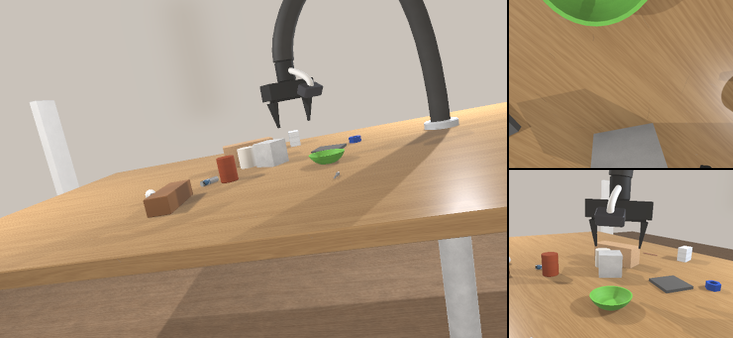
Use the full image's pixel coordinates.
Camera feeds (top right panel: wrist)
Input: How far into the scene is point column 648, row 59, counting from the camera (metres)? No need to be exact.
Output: 0.17 metres.
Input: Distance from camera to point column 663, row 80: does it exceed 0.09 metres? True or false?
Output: True.
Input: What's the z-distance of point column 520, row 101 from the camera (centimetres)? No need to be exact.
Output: 18 centimetres.
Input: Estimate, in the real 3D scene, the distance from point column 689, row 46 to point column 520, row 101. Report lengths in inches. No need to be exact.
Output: 6 inches.
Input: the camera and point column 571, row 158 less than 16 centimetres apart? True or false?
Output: False.
